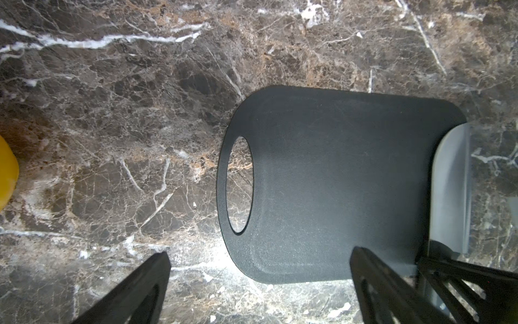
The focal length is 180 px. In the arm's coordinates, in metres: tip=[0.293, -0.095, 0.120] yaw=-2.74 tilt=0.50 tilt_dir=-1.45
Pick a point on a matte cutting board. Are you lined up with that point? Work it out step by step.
Matte cutting board: pixel (342, 149)
Spot straight below the gripper: (240, 206)
Error right in the picture ~ 0.122 m
Error up in the picture ~ 0.060 m
Picture right, in the arm's axes = (cos(yaw), sin(yaw)) = (cos(-2.74), sin(-2.74)) = (-0.920, -0.391)
Picture up, in the arm's axes = (-sin(yaw), cos(yaw)) = (0.391, -0.920)
Move = error right * picture right + error up * picture up = 0.122 * (-0.920, -0.391) + 0.060 * (0.391, -0.920) = (-0.089, -0.103) m
Goal = tip + move = (0.293, -0.095) + (-0.089, -0.103) = (0.204, -0.198) m
Length of the move = sqrt((-0.089)**2 + (-0.103)**2) = 0.136 m
Lined up (within 0.02 m)? 0.136 >= 0.02, so no
